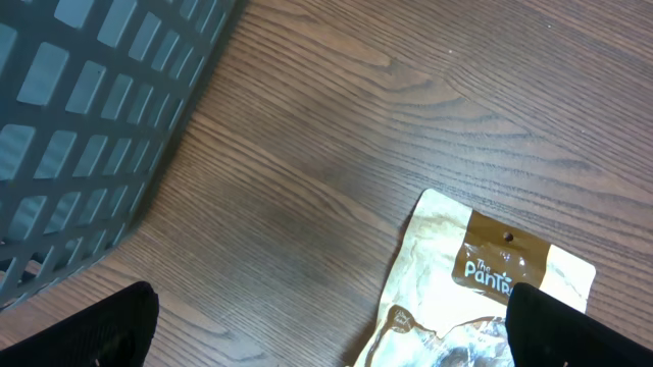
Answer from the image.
> How far would I have to move to get from the point at (x=123, y=299) to the point at (x=238, y=262) in a straight line (m)?
That's roughly 0.23 m.
> How far would I have to move to get from the point at (x=284, y=352) to the point at (x=259, y=71) in a straight line (m)?
That's roughly 0.25 m.
> How far would I have to move to get from the point at (x=248, y=298) to the point at (x=44, y=347) in a straight line (m)?
That's roughly 0.25 m.
> Does the camera see the point at (x=44, y=347) at a greater distance than the point at (x=284, y=352)?
no
> What's the depth of the point at (x=248, y=298) in this frame (m)?
Somewhere near 0.30 m.
